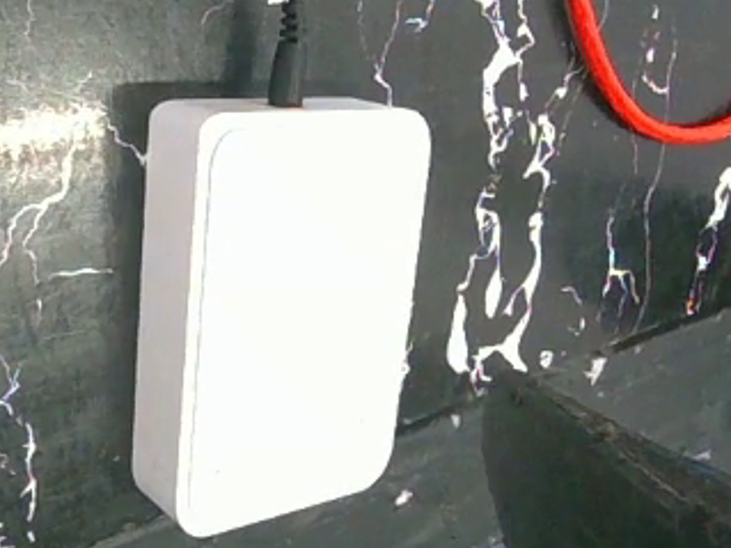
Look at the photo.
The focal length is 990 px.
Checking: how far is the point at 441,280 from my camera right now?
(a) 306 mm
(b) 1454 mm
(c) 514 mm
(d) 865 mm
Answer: (a)
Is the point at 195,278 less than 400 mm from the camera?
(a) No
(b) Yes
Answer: (b)
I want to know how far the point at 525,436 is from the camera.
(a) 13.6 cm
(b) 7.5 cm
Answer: (a)
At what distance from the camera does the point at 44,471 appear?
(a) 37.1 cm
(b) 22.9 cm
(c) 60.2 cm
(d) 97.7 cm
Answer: (b)
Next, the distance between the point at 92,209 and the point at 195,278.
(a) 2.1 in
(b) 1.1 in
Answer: (b)
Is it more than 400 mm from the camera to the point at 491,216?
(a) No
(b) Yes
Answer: (a)
